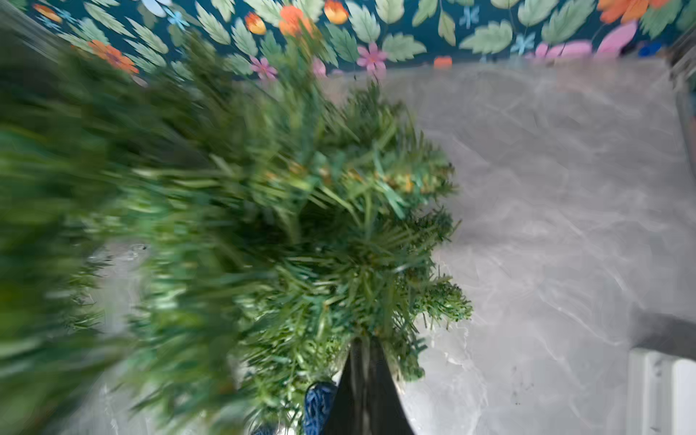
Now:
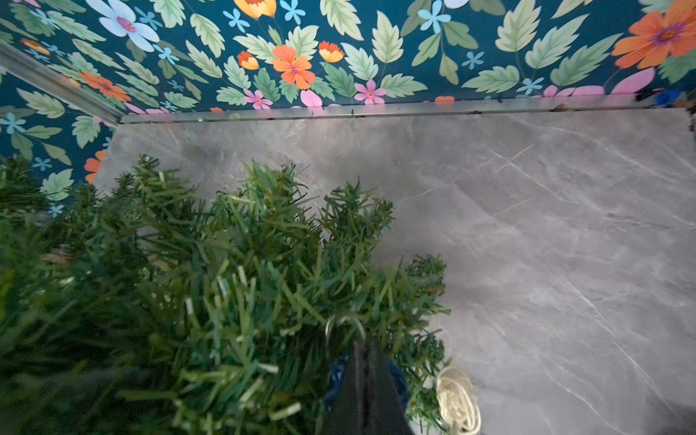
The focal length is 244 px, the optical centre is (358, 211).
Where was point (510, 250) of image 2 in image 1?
[505, 190]
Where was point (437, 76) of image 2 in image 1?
[436, 36]
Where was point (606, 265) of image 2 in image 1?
[593, 198]
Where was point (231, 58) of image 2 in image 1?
[239, 21]
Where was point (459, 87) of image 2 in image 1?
[456, 49]
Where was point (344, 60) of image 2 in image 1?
[348, 20]
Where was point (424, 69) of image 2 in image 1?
[424, 29]
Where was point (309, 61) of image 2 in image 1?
[315, 23]
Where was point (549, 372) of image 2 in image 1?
[542, 294]
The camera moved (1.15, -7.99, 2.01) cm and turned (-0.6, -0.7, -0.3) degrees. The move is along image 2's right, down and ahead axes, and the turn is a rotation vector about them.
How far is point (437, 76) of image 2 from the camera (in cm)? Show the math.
In image 1: (436, 36)
Lens distortion: small, but non-square pixels can throw off triangulation
Estimated depth ~ 37.2 cm
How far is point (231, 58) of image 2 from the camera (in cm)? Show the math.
In image 1: (239, 21)
Lens distortion: small, but non-square pixels can throw off triangulation
Estimated depth ~ 40.9 cm
